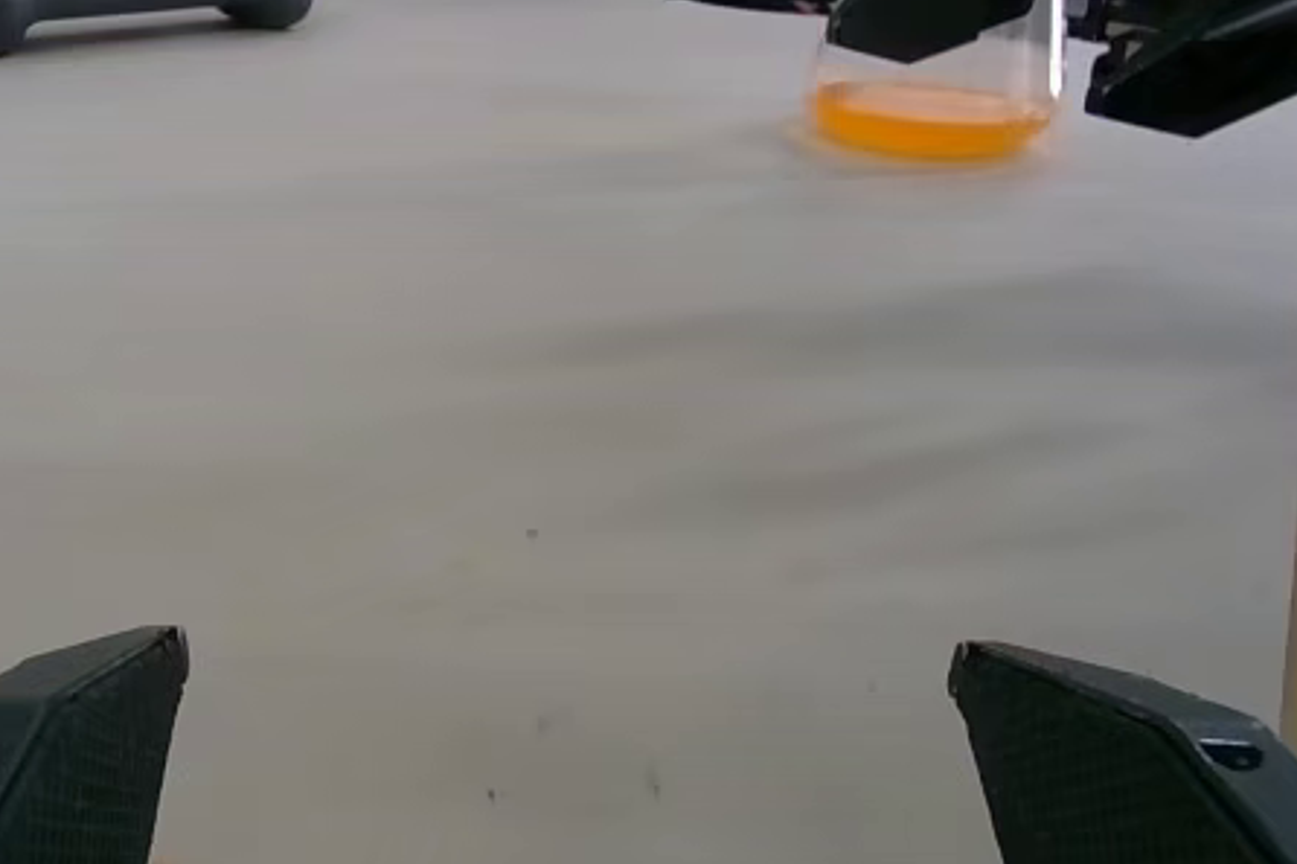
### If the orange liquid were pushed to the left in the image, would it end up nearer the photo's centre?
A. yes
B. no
A. yes

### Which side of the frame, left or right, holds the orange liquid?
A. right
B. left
A. right

